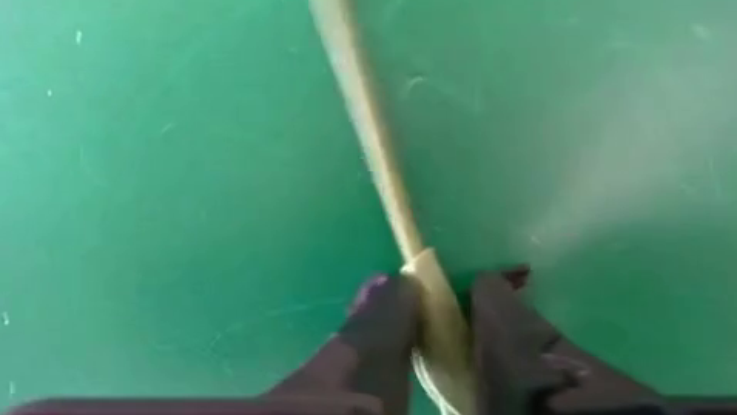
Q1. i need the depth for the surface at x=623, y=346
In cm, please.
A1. 10.7 cm

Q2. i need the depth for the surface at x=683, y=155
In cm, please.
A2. 10.5 cm

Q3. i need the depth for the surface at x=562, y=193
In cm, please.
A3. 10.6 cm

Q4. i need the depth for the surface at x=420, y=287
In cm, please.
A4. 9.7 cm

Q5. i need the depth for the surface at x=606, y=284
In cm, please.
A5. 10.7 cm

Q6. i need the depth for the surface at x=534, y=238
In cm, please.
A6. 10.7 cm

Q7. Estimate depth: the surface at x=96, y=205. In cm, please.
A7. 10.9 cm

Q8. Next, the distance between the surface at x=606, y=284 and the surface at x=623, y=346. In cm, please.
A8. 1.4 cm

